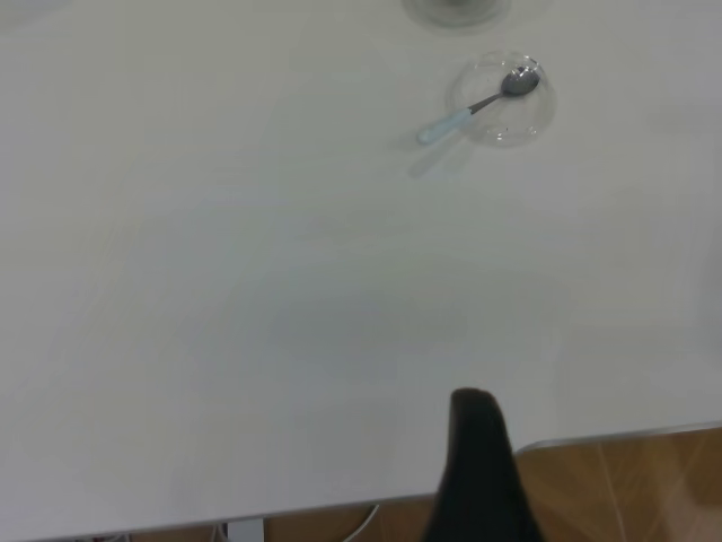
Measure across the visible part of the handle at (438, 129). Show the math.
Real size ≈ 5.1 cm
Endpoints: (418, 141), (471, 111)
Apparent size = √((471 − 418)² + (141 − 111)²) = 61 px
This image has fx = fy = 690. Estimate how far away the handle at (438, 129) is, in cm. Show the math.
Depth = focal length × real size / apparent size = 690 × 5.1 / 61 = 57.7 cm
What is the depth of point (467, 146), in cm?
56.1
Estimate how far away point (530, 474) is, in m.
1.338
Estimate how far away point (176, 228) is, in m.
0.533
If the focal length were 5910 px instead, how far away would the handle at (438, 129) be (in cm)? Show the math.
Depth = focal length × real size / apparent size = 5910 × 5.1 / 61 = 494.1 cm
